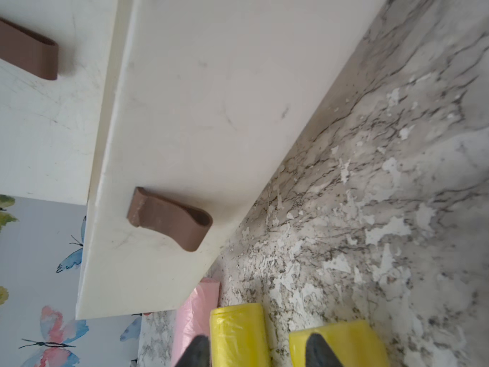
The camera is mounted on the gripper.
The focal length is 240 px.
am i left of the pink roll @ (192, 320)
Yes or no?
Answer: No.
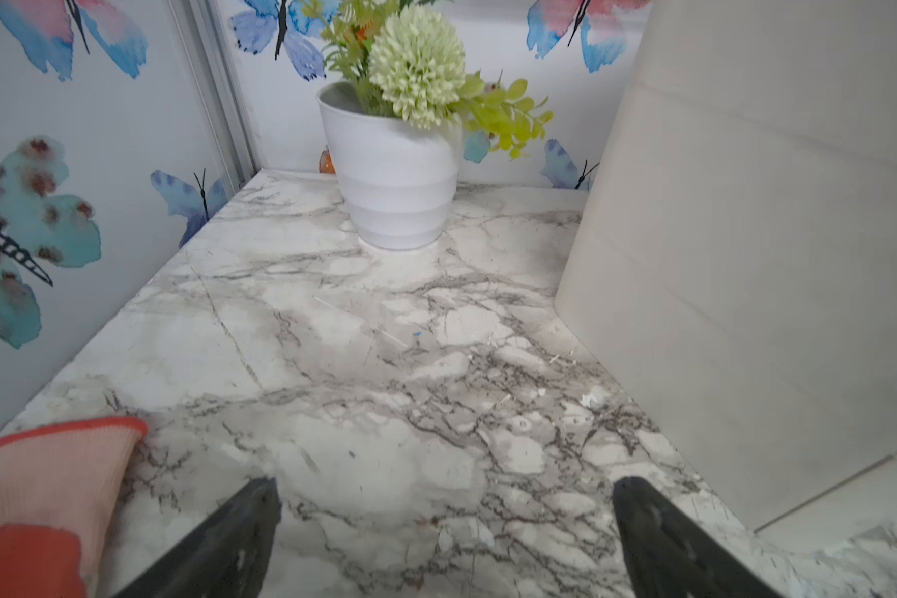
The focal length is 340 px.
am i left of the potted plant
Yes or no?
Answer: No.
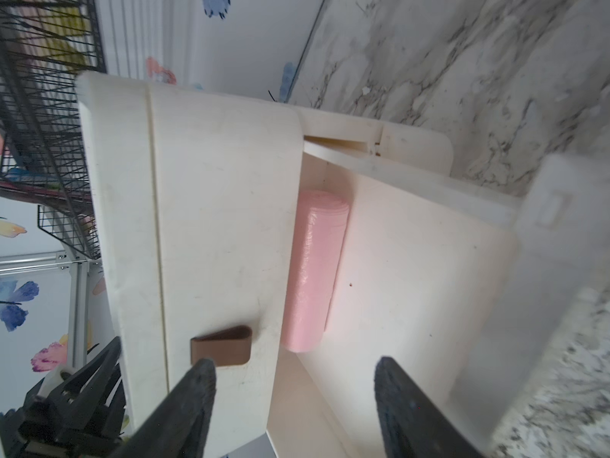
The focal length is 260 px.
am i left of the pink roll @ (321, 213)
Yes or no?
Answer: Yes.
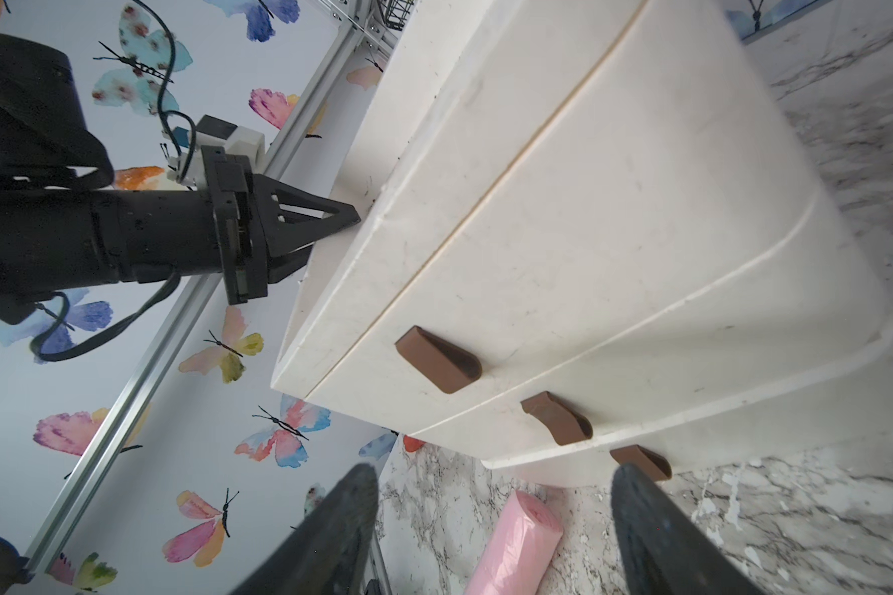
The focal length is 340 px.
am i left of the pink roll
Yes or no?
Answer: Yes.
